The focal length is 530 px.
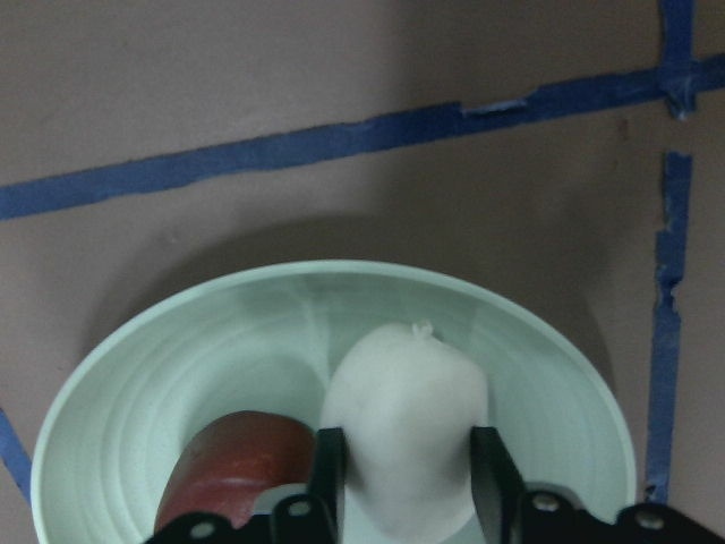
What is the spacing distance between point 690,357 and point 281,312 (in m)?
0.144

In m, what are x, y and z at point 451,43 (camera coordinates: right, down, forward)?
(0.023, -0.062, 0.142)

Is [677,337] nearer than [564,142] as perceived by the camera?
No

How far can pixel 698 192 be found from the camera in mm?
161

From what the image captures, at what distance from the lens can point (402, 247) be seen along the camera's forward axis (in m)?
0.165

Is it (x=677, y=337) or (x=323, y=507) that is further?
(x=677, y=337)

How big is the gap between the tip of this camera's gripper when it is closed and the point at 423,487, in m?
0.013

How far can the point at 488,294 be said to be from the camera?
14.4 centimetres

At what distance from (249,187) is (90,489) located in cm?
11.9

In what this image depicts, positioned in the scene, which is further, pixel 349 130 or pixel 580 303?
pixel 580 303

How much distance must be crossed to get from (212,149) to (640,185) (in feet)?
0.420

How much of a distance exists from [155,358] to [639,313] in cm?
15.9

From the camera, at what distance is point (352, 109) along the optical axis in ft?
0.485

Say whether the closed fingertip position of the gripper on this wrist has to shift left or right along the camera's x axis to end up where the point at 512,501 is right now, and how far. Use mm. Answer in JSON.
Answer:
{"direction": "right", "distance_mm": 20}

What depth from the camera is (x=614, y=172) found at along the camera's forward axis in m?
0.158

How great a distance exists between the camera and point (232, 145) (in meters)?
0.149

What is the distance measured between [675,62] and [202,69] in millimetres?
131

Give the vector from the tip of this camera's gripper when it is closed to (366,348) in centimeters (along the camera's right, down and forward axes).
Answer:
(-1.2, -3.4, 0.3)

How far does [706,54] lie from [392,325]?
0.118 m

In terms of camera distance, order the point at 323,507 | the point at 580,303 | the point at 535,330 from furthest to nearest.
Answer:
the point at 580,303
the point at 535,330
the point at 323,507

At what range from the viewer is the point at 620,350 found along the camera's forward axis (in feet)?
0.600

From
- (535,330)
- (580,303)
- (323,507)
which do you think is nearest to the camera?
(323,507)

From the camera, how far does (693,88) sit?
14.9 cm

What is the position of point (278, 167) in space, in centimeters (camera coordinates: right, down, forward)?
(-2.5, -3.1, 15.3)

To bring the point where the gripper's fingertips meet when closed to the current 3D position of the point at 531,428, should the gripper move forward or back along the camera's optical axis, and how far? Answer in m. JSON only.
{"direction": "forward", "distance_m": 0.023}

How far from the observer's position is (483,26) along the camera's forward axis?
141mm

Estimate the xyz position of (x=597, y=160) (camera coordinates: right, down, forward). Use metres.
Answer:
(0.069, -0.034, 0.156)
